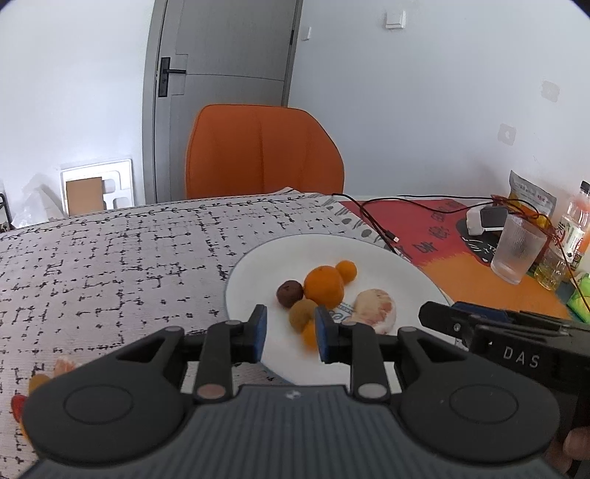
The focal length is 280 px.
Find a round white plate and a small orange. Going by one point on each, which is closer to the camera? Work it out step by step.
Round white plate: pixel (285, 258), depth ≈ 28.2 cm
Small orange: pixel (322, 285), depth ≈ 23.8 cm
Compare the depths: 23.8 < 28.2
Answer: small orange
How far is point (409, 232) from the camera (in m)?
0.46
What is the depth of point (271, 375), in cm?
19.2
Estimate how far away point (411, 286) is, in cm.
27.0
